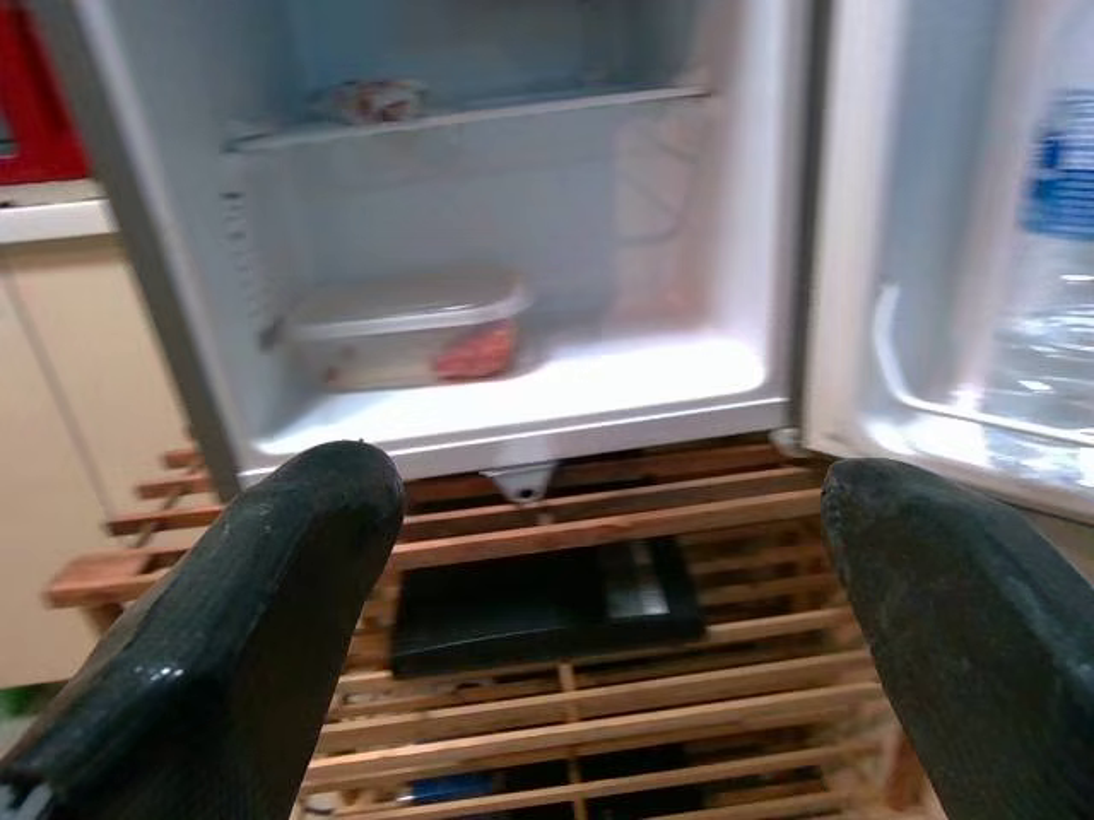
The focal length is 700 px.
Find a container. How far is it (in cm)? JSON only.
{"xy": [435, 328], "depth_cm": 51.3}
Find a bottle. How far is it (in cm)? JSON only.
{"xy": [1043, 345], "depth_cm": 28.6}
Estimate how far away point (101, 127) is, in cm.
36.7
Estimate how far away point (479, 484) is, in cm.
49.2
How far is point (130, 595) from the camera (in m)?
0.42
